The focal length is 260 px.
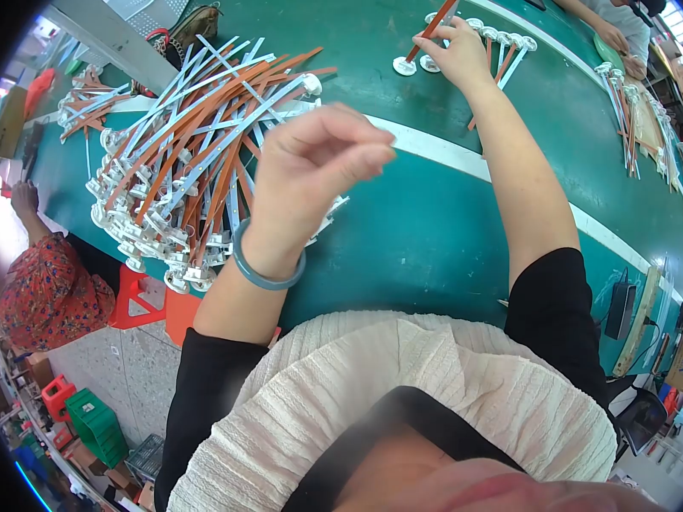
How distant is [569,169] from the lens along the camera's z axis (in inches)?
13.40

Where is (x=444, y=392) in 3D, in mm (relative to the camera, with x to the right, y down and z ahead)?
(75, 103, 167)

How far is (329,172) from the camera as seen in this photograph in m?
0.155

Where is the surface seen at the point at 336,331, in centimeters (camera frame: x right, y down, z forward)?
(-0.6, 7.4, 25.4)

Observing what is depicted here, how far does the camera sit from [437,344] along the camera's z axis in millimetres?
201

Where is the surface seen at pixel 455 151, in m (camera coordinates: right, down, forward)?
(0.170, -0.160, 0.348)

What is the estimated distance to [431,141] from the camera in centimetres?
34.6

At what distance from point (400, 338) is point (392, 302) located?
0.389 ft

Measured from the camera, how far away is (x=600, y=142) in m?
0.334

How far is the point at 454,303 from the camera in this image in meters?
0.367

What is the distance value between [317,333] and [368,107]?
0.323 meters

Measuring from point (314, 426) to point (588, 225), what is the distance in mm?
559

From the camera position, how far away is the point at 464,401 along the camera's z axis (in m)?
0.158

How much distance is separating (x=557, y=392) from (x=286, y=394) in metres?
0.200

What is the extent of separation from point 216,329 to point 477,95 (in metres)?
0.404

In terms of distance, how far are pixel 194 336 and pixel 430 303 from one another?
1.064ft

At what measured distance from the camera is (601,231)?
0.335 meters

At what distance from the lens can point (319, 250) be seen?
369 millimetres
